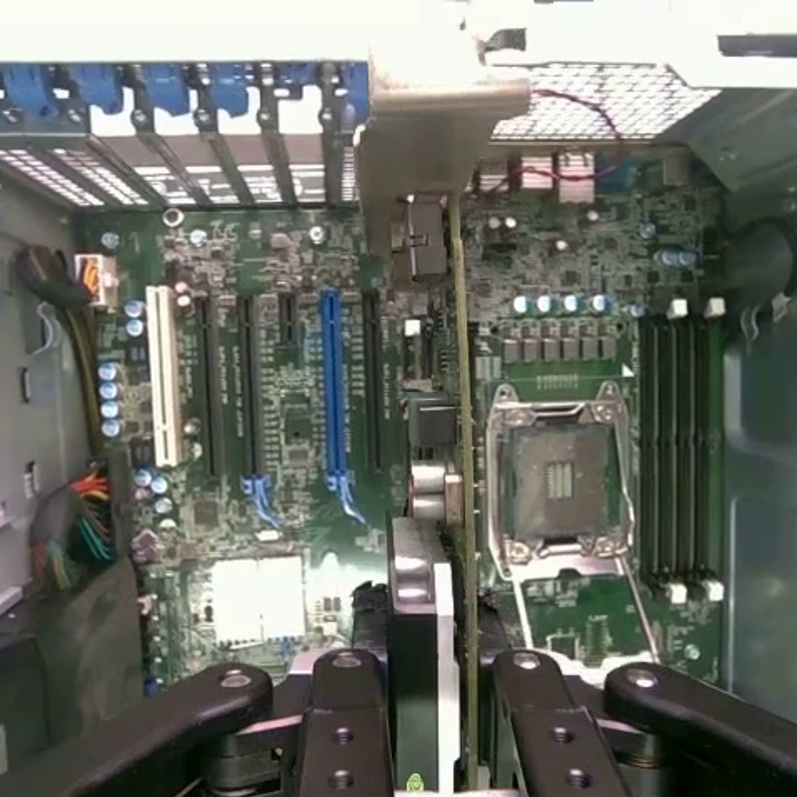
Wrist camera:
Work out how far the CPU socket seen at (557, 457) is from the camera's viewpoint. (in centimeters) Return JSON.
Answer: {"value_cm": 34.1}
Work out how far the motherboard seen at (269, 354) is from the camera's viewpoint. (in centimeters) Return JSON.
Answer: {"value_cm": 32.8}
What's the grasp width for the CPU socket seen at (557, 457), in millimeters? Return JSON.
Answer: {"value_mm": 73}
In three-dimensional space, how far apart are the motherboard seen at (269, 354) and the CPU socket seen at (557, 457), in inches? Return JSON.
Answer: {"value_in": 6.2}
